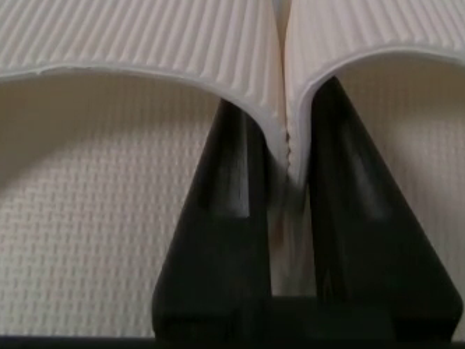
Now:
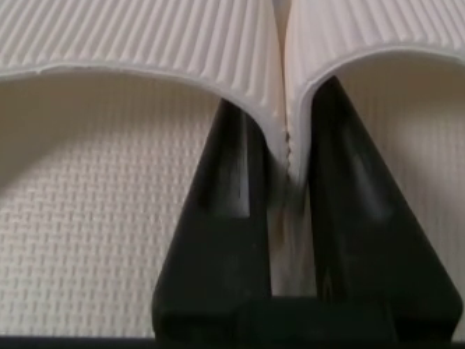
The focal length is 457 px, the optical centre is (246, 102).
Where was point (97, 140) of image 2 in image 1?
moved
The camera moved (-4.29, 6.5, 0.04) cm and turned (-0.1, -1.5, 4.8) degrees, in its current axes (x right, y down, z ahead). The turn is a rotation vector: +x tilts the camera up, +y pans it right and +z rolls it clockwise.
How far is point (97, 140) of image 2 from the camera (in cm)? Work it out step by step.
In image 1: it moved, so can't triangulate
Depth ≈ 12.1 cm
